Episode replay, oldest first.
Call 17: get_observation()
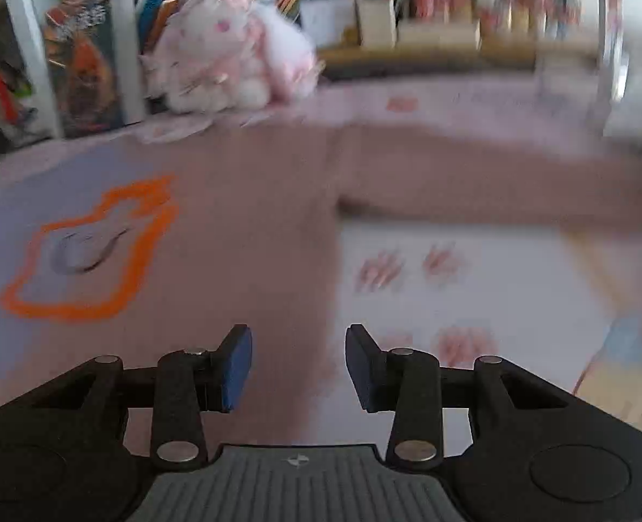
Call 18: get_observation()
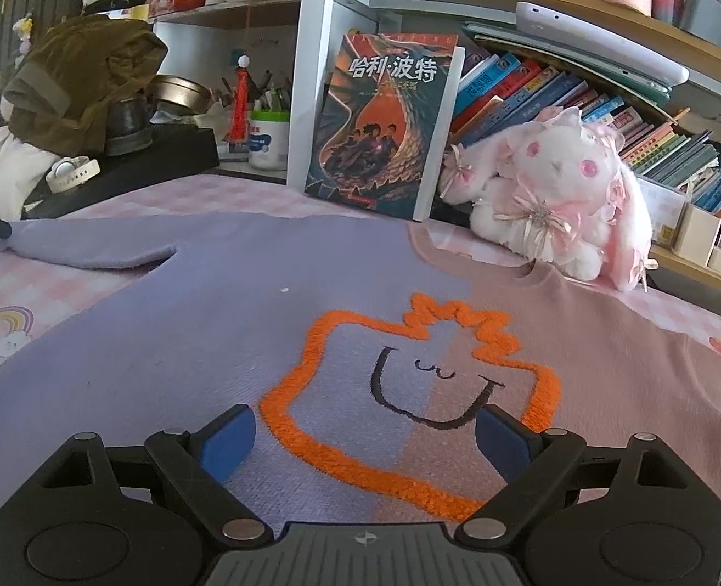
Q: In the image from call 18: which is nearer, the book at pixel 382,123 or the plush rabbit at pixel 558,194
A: the plush rabbit
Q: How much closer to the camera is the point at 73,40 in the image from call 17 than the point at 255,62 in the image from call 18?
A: 358 mm
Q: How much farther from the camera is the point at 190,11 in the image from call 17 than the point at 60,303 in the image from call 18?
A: 179 mm
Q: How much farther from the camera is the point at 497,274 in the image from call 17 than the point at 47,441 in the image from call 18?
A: 93 mm
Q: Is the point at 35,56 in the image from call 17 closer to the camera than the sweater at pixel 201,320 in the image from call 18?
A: no
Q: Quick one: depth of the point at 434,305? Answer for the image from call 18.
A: 287 mm
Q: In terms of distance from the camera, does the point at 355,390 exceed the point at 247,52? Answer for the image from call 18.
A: no
